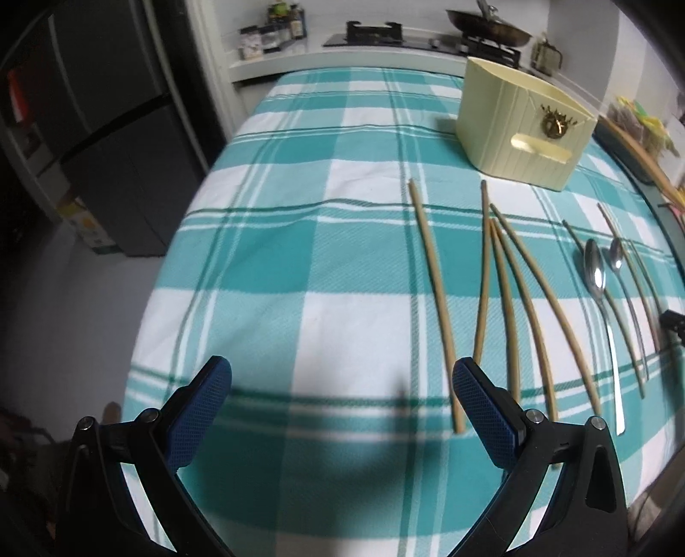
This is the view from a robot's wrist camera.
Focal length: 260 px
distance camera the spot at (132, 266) 119 cm from the camera.
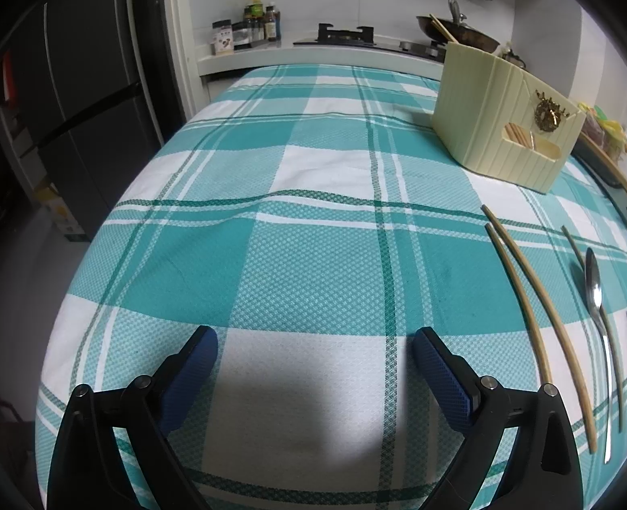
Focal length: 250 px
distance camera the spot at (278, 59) 48 cm from the camera.
